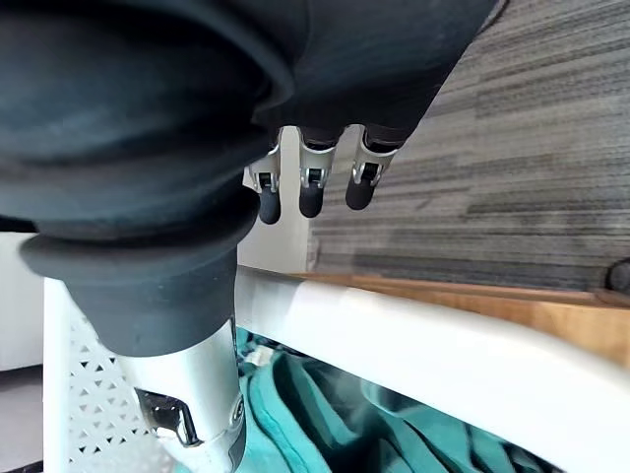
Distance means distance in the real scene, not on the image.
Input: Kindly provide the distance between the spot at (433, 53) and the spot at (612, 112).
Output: about 55.5 centimetres
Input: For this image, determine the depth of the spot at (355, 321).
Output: about 9.9 centimetres
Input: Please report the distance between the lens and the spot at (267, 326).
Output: about 12.4 centimetres
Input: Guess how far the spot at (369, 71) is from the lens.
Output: about 6.2 centimetres
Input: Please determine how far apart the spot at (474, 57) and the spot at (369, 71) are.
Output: about 62.5 centimetres
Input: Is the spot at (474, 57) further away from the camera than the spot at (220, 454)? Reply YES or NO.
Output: YES
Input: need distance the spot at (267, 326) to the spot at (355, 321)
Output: about 4.2 centimetres
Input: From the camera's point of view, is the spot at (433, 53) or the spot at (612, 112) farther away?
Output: the spot at (612, 112)
